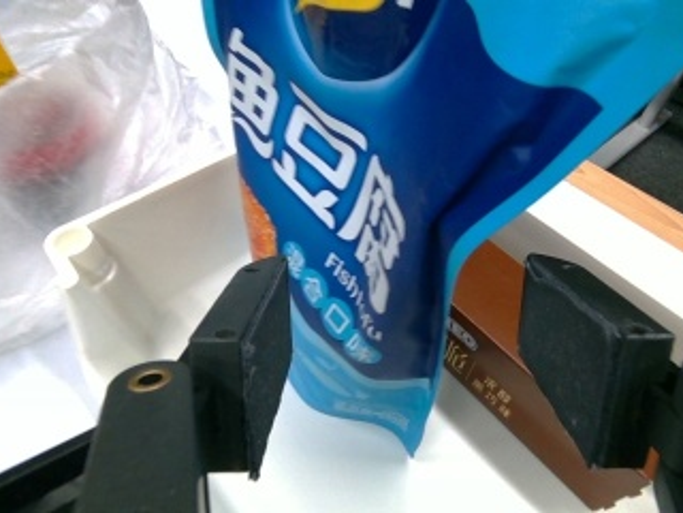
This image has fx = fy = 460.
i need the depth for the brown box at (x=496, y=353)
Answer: 0.219 m
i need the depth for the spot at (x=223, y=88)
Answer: 0.434 m
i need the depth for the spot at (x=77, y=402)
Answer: 0.251 m
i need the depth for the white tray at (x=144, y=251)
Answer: 0.252 m
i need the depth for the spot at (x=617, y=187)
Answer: 0.389 m
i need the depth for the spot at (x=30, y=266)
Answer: 0.230 m
